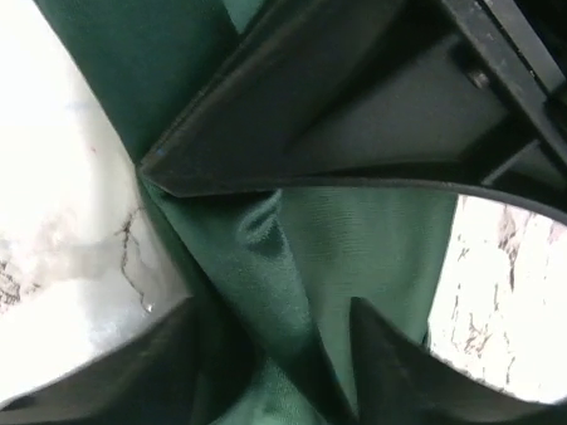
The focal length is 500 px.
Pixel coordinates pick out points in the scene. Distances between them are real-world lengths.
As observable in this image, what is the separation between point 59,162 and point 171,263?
0.141ft

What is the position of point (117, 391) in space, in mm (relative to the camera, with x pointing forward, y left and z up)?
(79, 27, -29)

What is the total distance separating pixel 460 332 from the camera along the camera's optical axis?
204mm

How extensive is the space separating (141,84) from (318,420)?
0.406 ft

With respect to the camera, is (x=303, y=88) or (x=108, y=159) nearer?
(x=303, y=88)

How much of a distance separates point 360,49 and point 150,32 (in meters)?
0.055

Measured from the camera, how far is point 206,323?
15.5 cm

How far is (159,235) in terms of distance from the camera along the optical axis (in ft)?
0.489

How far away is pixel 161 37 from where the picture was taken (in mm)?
128

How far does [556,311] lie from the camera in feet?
0.720

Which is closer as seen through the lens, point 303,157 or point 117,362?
point 117,362

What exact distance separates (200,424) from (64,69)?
0.366ft

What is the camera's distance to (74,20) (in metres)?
0.123

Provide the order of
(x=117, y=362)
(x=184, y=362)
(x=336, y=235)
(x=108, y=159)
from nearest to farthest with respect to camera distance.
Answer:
(x=117, y=362) → (x=184, y=362) → (x=108, y=159) → (x=336, y=235)

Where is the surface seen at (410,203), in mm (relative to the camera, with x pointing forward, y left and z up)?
(169, -44, 3)

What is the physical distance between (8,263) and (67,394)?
0.245ft

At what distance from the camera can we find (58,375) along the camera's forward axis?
0.152m

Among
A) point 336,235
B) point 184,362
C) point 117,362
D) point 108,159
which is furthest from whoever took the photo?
point 336,235

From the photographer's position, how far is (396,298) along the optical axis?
179 mm

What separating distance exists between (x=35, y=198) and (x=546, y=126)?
12.8 cm

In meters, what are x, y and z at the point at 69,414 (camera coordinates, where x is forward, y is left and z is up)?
(0.065, 0.029, -0.027)

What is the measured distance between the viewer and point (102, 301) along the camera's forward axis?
150 millimetres
